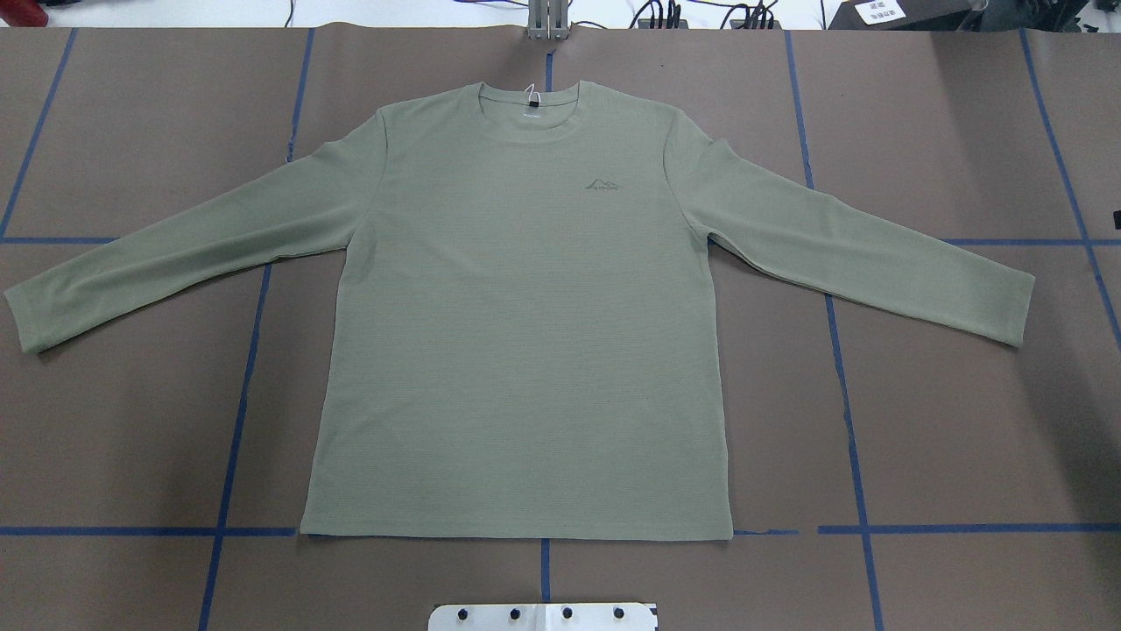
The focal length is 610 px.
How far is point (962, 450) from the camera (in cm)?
79.9
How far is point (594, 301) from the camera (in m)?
0.87
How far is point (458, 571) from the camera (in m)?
0.74
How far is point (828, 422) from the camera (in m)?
0.81
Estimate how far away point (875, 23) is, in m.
1.09
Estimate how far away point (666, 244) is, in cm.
89.7
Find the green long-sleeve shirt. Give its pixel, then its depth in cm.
(522, 339), 84.6 cm
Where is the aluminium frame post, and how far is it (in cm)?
(547, 20), 98.6 cm
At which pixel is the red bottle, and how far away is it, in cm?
(17, 13), 111.8 cm
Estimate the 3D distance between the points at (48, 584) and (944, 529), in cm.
109.3
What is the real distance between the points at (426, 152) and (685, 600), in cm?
72.4
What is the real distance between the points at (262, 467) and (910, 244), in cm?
95.2
